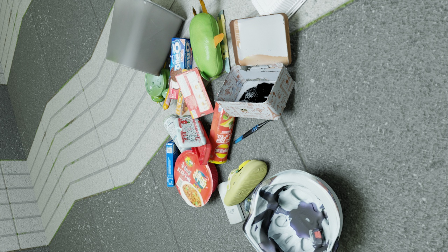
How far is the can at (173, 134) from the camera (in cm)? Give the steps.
Opposite edges: (169, 115), (183, 151)
Actual span across the view ≈ 13.9 cm
Span in pixels = √((183 - 169)² + (151 - 115)²) = 39 px
Focal length ≈ 320 px
Depth = focal length × actual span / span in pixels = 320 × 13.9 / 39 = 114.1 cm
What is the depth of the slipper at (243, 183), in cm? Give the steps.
Opposite edges: (263, 161), (224, 204)
Actual span across the view ≈ 17.1 cm
Span in pixels = √((263 - 224)² + (204 - 161)²) = 58 px
Depth = focal length × actual span / span in pixels = 320 × 17.1 / 58 = 94.3 cm
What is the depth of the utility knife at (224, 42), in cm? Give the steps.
Opposite edges: (220, 11), (226, 72)
Actual span across the view ≈ 19.1 cm
Span in pixels = √((226 - 220)² + (72 - 11)²) = 61 px
Depth = focal length × actual span / span in pixels = 320 × 19.1 / 61 = 100.2 cm
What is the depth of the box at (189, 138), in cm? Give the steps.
Opposite edges: (183, 117), (204, 165)
Actual span across the view ≈ 16.5 cm
Span in pixels = √((204 - 183)² + (165 - 117)²) = 52 px
Depth = focal length × actual span / span in pixels = 320 × 16.5 / 52 = 101.5 cm
